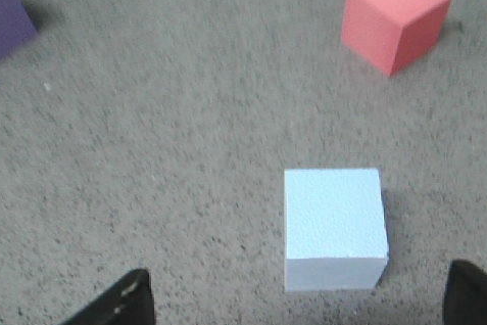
Operator: What's the straight distance from the pale blue block at pixel (336, 237) over to the red cube at pixel (395, 10)? Answer in a sentence.
Robot: The straight-line distance between the pale blue block at pixel (336, 237) and the red cube at pixel (395, 10) is 201 mm.
Operator: The pale blue block and the red cube: which is further from the camera? Answer in a sentence.
Robot: Checking the pale blue block against the red cube, the farther from the camera turns out to be the red cube.
Operator: For a two-finger grasp, how wide is the pale blue block? Answer in a sentence.
Robot: The pale blue block is roughly 58 mm across.
